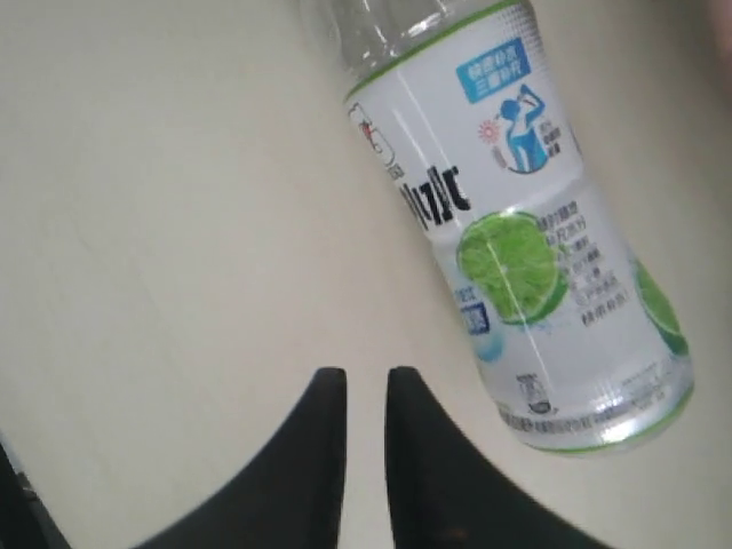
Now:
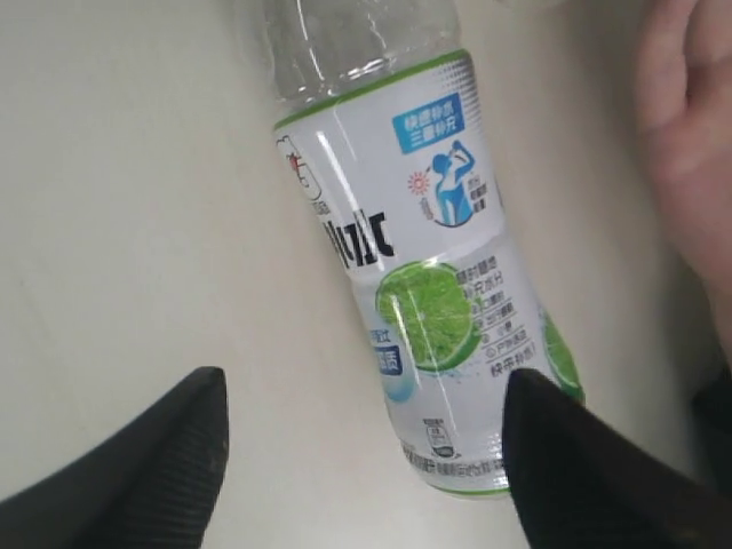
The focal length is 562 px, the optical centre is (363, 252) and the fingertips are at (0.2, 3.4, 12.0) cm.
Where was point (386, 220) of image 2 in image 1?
[459, 173]
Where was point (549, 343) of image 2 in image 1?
[642, 288]
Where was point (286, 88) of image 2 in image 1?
[352, 58]
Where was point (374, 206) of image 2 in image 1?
[446, 161]
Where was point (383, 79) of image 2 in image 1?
[443, 31]
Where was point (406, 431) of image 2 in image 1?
[500, 391]
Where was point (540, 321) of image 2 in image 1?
[630, 266]
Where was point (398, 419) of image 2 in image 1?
[491, 380]
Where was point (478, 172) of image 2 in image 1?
[549, 115]
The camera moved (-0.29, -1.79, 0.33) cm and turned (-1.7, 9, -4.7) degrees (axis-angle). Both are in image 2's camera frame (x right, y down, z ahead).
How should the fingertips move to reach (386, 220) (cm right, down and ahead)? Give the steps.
Match in image 1: (459, 173)
Lens distortion: small
Corrected for the turn = (459, 173) rotated by (1.7, -9, 4.7) degrees = (377, 162)
Shift in y = 162 - 220 = -58 px
Pixels from centre = 162 - 252 = -90 px
Depth = (focal length · move down - pixels from centre · move ahead) / shift = (562 · (-1.79) - (-90) · 0.33) / (-58) = (-1005.98 - (-29.7)) / (-58) = -976.28 / (-58) = 16.8 cm
Right of the camera = (x - centre x) · depth / focal length = (386 - 363) · 16.8 / 562 = 0.7 cm
Down from the camera = (y - centre y) · depth / focal length = (220 - 252) · 16.8 / 562 = -1.0 cm
From the fingertips = (right, down, depth) - fingertips = (0.7, -1.0, 16.8) - (0.2, 3.4, 12.0) = (0.5, -4.4, 4.8) cm
Between the fingers? no
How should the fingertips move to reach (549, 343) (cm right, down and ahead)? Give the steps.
Match in image 1: (642, 288)
Lens distortion: small
Corrected for the turn = (642, 288) rotated by (1.7, -9, 4.7) degrees = (536, 287)
Shift in y = 287 - 343 = -56 px
Pixels from centre = 287 - 252 = 35 px
Depth = (focal length · move down - pixels from centre · move ahead) / shift = (562 · (-1.79) - 35 · 0.33) / (-56) = (-1005.98 - 11.55) / (-56) = -1017.53 / (-56) = 18.2 cm
Right of the camera = (x - centre x) · depth / focal length = (549 - 363) · 18.2 / 562 = 6.0 cm
Down from the camera = (y - centre y) · depth / focal length = (343 - 252) · 18.2 / 562 = 2.9 cm
From the fingertips = (right, down, depth) - fingertips = (6.0, 2.9, 18.2) - (0.2, 3.4, 12.0) = (5.8, -0.5, 6.2) cm
Between the fingers? no
